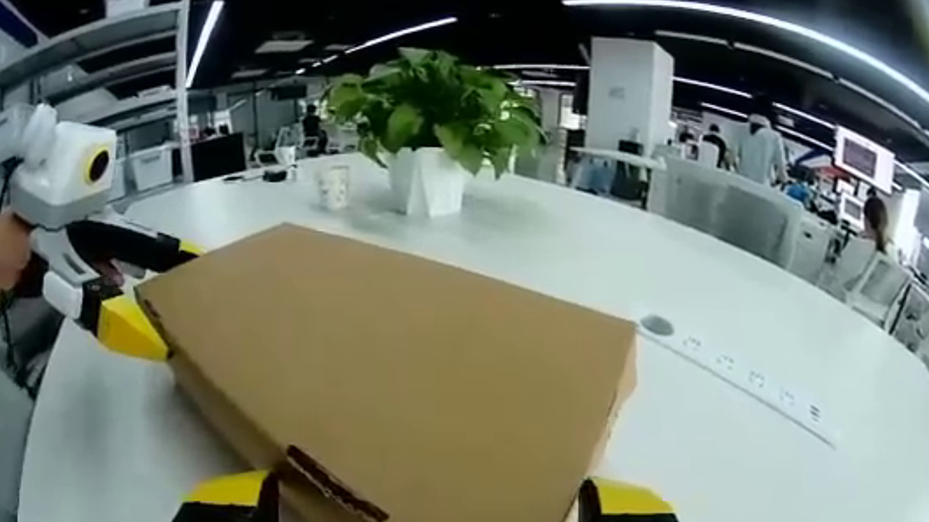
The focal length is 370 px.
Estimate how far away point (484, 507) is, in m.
0.085
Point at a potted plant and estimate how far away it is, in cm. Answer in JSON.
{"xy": [435, 118], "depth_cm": 53.7}
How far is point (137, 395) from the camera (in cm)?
23.6
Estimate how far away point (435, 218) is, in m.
0.646
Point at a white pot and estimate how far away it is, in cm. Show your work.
Pixel: (428, 181)
Edges: (391, 184), (465, 180)
Span in pixels = √((465 - 391)² + (184 - 180)²) = 74 px
Real span ≈ 13.4 cm
Depth = focal length × real span / span in pixels = 370 × 13.4 / 74 = 67.0 cm
